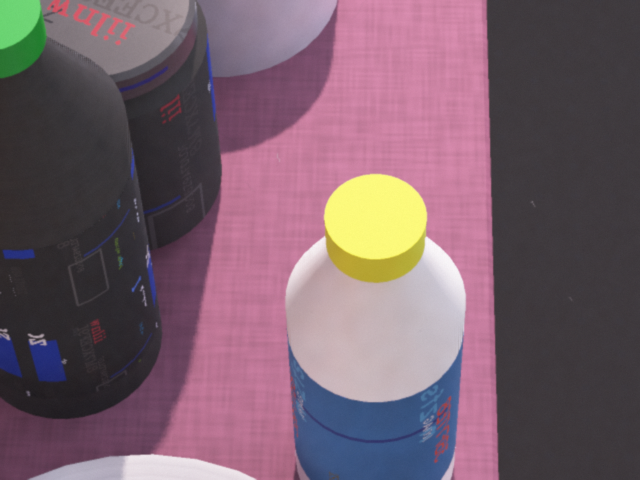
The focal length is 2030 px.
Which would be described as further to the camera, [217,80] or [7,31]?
[217,80]

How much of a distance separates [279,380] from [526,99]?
1184mm

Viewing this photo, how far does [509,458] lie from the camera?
5.537 ft

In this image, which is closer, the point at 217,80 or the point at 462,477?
the point at 462,477

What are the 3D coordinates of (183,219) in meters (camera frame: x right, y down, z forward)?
(-0.051, -0.008, 0.762)

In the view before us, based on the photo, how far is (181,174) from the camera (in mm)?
739

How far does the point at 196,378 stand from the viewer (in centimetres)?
74.3

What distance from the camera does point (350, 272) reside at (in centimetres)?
59.8

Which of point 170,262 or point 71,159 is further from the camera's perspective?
point 170,262

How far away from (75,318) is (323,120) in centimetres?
16.8

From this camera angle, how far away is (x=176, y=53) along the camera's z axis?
69.3 cm

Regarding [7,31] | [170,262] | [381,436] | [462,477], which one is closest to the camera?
[7,31]

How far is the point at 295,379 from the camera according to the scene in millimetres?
654

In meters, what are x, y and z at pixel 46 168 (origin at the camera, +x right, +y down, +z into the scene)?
(-0.084, -0.022, 0.621)

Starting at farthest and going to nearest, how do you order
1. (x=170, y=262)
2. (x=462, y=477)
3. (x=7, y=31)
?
1. (x=170, y=262)
2. (x=462, y=477)
3. (x=7, y=31)

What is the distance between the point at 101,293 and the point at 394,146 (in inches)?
6.61

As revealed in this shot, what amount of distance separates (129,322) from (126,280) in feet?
0.08

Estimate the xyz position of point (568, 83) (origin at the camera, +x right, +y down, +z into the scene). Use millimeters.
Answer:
(233, -147, 1902)

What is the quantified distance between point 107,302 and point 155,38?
0.09 metres

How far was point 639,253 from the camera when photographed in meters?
1.80

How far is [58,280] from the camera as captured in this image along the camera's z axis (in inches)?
25.94

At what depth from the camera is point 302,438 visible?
0.68 metres

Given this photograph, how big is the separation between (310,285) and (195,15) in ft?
0.43
